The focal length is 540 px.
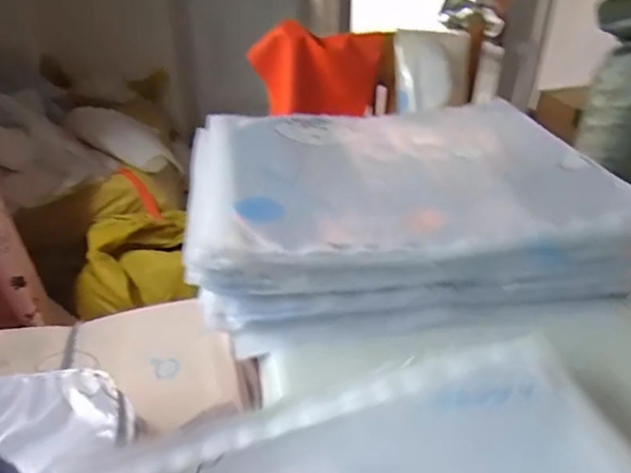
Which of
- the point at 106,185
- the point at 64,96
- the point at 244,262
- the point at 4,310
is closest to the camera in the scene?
the point at 244,262

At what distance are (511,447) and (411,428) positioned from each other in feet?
0.249

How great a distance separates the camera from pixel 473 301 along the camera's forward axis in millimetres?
574

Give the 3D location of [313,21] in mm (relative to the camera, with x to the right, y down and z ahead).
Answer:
(-9, -981, 2491)

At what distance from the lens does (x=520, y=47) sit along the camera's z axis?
2582 mm

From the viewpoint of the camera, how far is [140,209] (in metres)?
1.688

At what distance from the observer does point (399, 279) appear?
0.559m

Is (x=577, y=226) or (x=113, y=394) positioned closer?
(x=577, y=226)

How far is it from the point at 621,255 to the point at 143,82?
1902 mm

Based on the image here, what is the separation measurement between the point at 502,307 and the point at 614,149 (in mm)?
1665

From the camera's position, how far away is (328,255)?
54.2 centimetres

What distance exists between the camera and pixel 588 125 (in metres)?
2.050

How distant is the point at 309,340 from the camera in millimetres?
565

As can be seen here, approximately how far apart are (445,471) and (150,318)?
36.47 inches

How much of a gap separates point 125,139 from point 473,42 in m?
1.101

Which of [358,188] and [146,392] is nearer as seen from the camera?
[358,188]

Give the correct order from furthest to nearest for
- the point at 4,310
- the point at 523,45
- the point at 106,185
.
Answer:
the point at 523,45
the point at 106,185
the point at 4,310

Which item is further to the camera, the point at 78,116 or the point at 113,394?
the point at 78,116

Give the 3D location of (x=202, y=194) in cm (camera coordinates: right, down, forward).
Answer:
(-13.3, -4.9, 63.3)

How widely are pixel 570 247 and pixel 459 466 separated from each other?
0.265m

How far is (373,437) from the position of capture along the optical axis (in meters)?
0.440

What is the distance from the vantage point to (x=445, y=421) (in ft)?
1.469

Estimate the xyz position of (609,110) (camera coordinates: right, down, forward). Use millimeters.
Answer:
(1020, -437, 1957)
